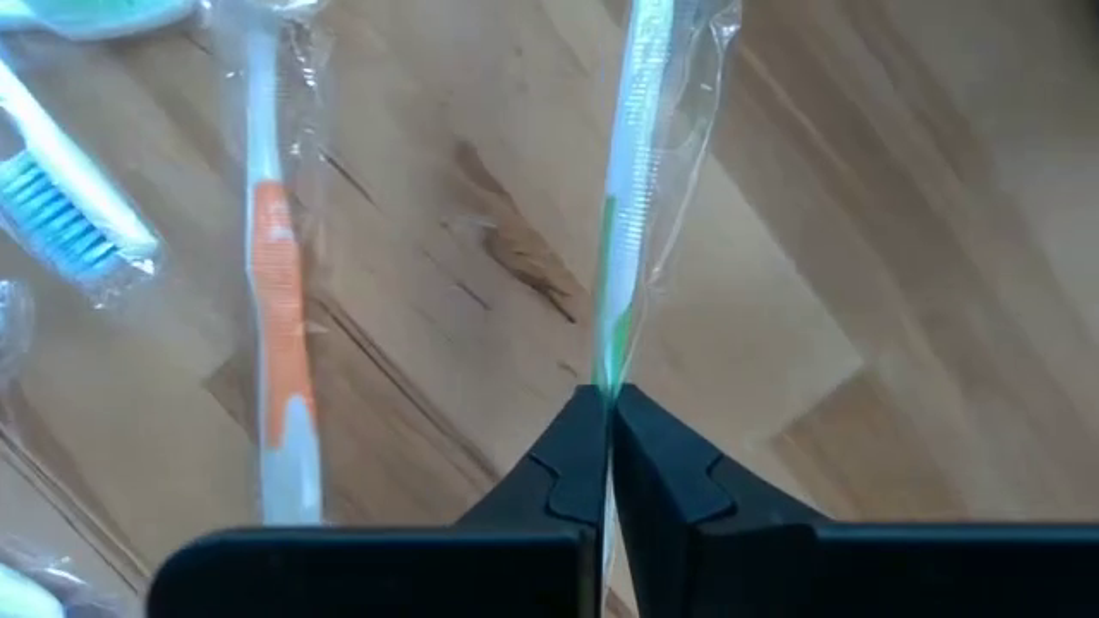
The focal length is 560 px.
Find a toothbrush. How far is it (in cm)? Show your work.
Location: (287, 405)
Opposite edges: (247, 269), (299, 266)
Apparent size = √((299 − 247)² + (269 − 266)²) = 52 px
Physical size ≈ 1.2 cm
Distance from the camera = focal length × physical size / apparent size = 560 × 1.2 / 52 = 12.9 cm
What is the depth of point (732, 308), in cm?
13.6
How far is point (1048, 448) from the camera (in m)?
0.142
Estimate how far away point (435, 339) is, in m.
0.134
